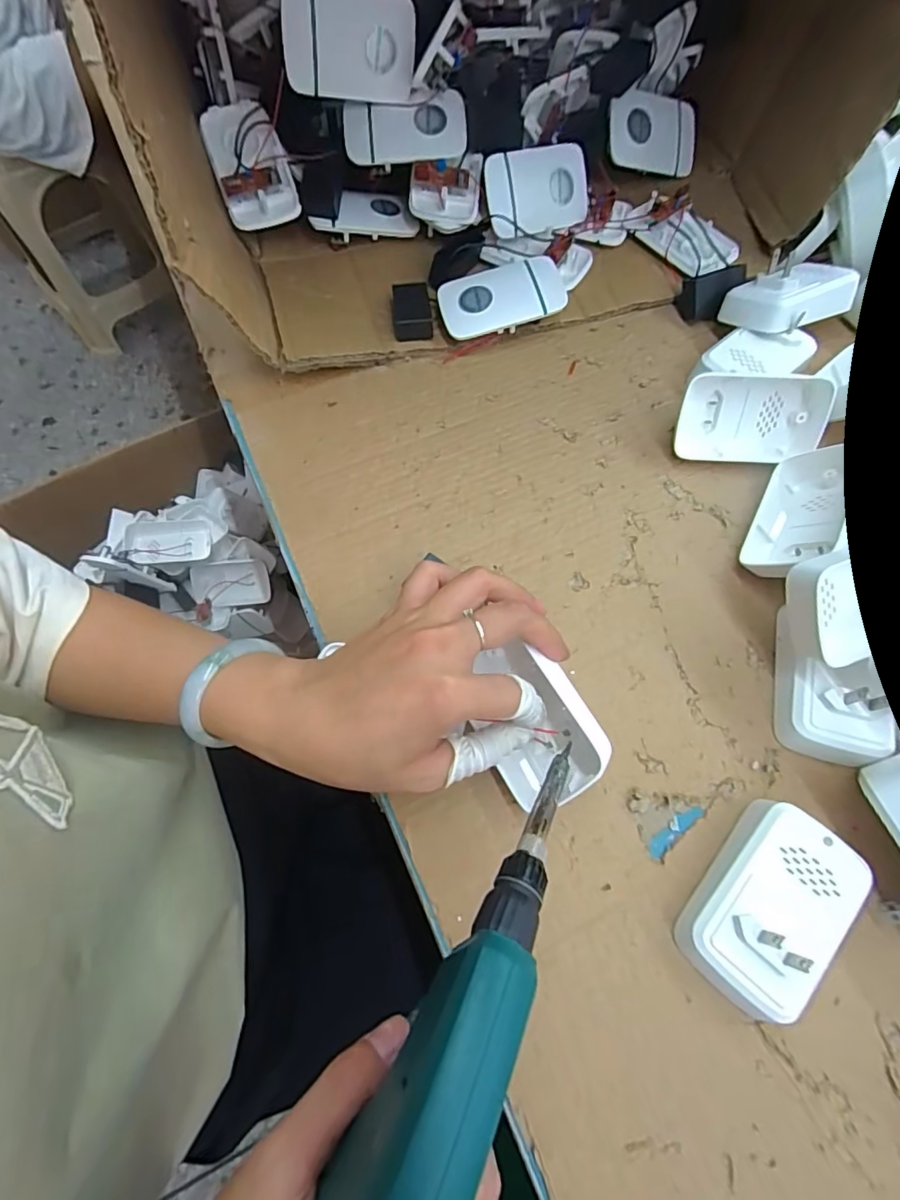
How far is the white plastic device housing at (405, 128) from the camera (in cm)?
41.9
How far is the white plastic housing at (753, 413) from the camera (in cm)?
36.8
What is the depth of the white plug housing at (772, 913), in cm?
25.9
